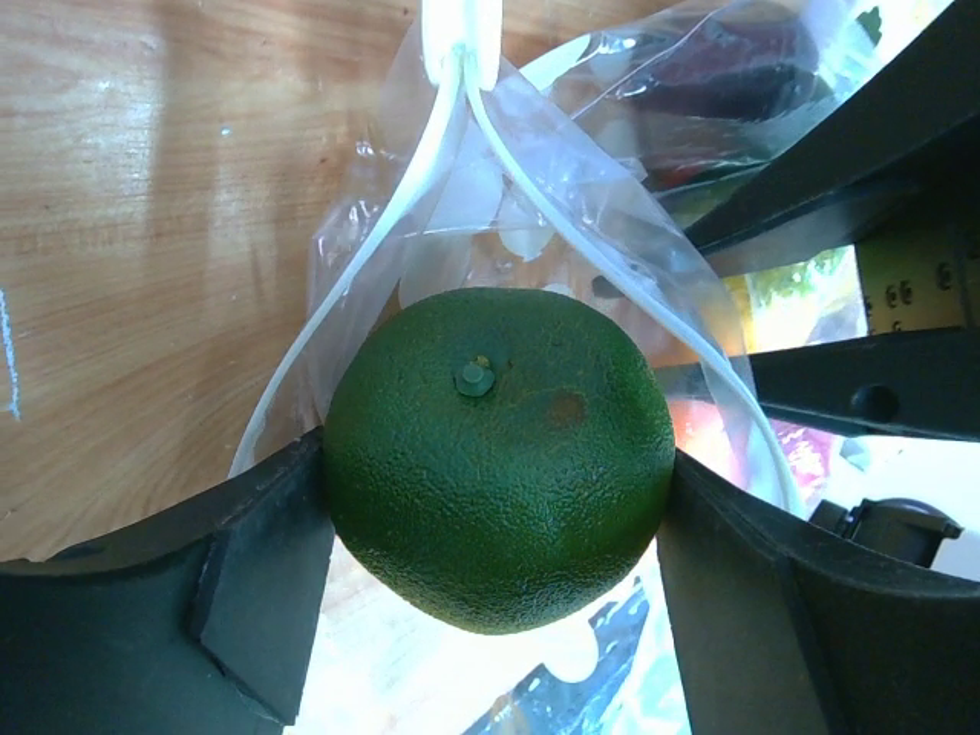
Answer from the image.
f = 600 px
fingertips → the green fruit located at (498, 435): 4.6 centimeters
